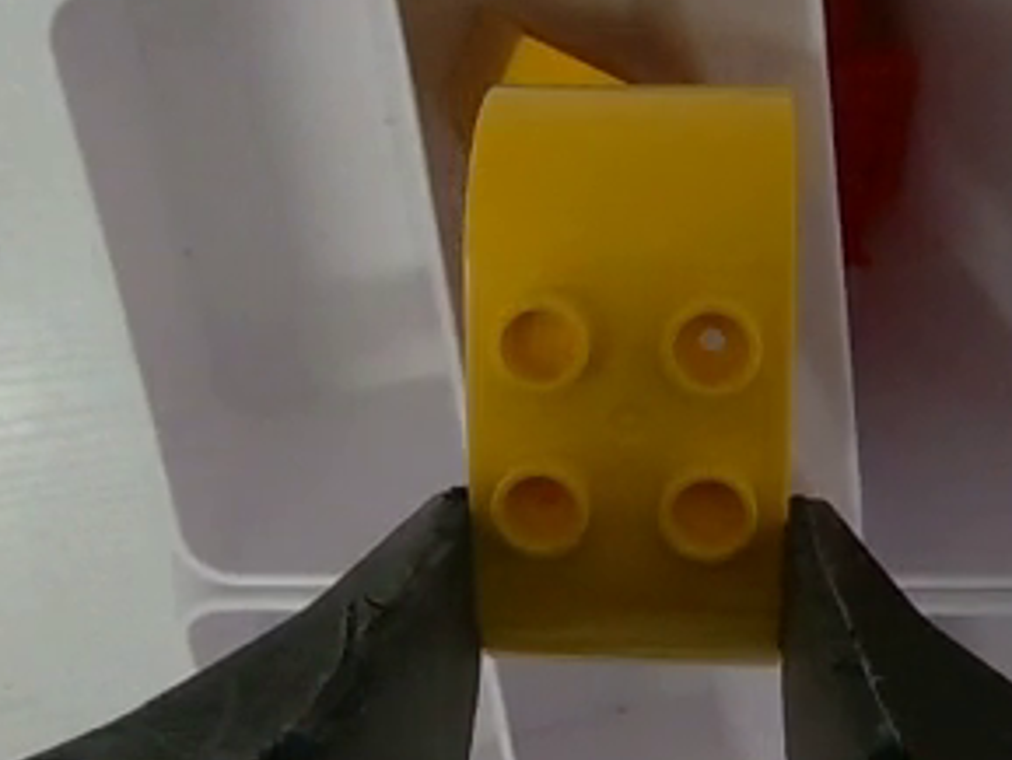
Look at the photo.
> Could a parallel gripper set to 0.048 metres close around the yellow lego at pixel column 632, row 257?
yes
> If I'm looking through this camera, how far away is the yellow lego at pixel column 632, row 257 in metres? No need to be exact.
0.13 metres
> In the real world, how long is the yellow lego at pixel column 632, row 257 in metres? No need to be exact.
0.06 metres
